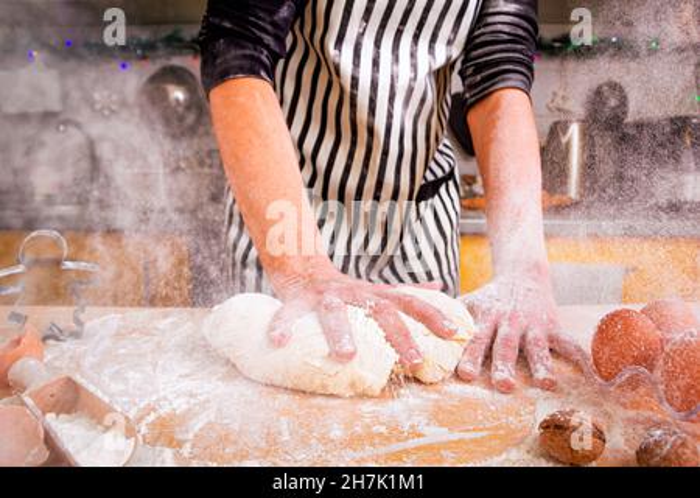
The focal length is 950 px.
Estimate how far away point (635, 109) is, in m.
0.700
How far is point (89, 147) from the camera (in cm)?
74.0
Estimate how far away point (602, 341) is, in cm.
73.0
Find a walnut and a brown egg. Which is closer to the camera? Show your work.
Walnut: pixel (571, 438), depth ≈ 63.7 cm
Brown egg: pixel (626, 343), depth ≈ 71.3 cm
Depths: 63.7 < 71.3
Closer: walnut
